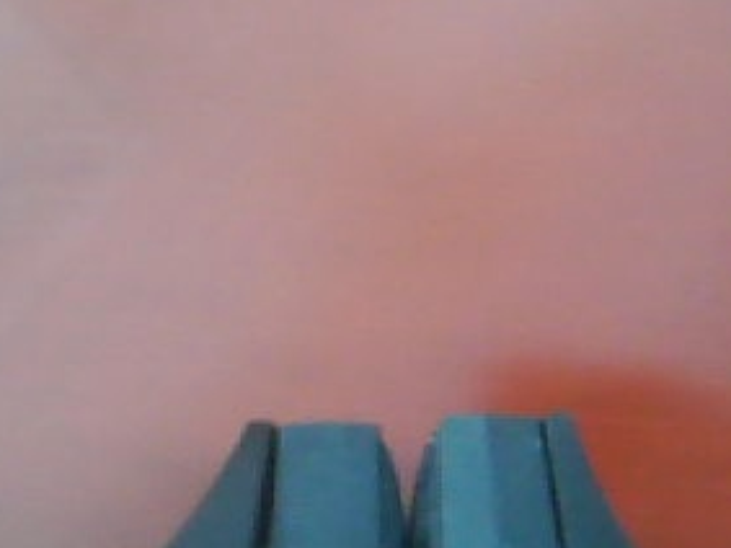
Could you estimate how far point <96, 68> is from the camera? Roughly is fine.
I'd estimate 19 cm.
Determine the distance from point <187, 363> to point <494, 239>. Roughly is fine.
Estimated: 5 cm.
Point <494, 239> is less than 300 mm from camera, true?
yes
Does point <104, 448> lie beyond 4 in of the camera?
yes
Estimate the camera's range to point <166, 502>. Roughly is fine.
18 cm from the camera.
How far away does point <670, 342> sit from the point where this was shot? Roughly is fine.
17 cm.
